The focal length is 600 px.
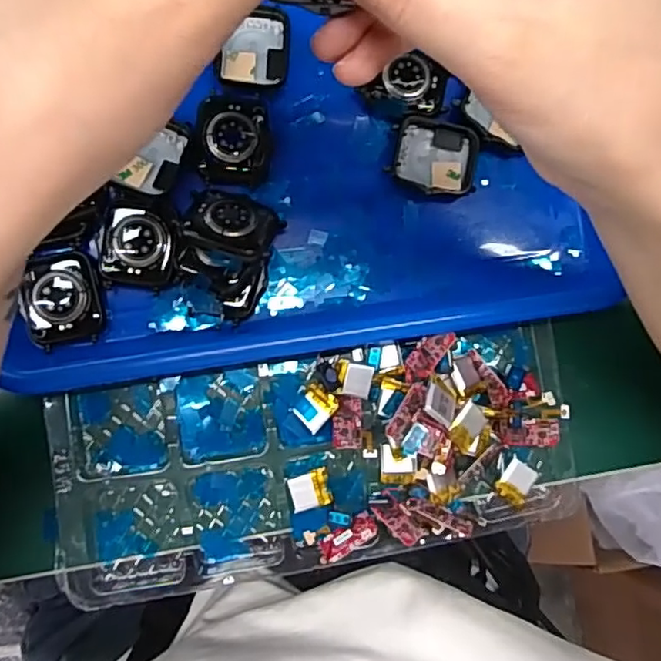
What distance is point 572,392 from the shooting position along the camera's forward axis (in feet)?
1.108

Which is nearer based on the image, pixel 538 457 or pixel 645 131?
pixel 645 131

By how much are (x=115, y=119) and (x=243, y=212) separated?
0.171 m

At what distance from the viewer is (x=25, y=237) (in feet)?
0.407

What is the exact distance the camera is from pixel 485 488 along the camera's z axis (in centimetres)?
32.4

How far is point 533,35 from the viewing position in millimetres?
142

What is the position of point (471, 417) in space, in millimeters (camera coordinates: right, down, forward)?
(71, 44, 300)

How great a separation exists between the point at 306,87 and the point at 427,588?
0.893 feet

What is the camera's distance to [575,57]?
0.143 m

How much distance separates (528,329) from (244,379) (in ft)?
0.515

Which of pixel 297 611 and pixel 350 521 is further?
pixel 297 611

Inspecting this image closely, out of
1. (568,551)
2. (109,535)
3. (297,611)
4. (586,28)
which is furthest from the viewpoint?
(568,551)

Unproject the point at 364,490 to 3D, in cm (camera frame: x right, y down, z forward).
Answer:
(1.8, 8.5, 31.7)

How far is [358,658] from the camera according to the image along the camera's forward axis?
0.991 ft

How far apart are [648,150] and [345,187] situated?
6.84 inches

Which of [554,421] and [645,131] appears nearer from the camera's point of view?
[645,131]

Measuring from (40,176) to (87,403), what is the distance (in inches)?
8.49

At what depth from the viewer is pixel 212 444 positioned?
307mm

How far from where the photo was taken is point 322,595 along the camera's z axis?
350 mm

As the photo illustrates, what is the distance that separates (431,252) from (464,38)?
0.173 m

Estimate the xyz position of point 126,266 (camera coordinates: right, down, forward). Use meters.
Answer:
(-0.098, -0.031, 0.287)

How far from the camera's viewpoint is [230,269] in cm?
28.1

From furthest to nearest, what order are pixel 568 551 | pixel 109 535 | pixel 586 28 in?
pixel 568 551 → pixel 109 535 → pixel 586 28
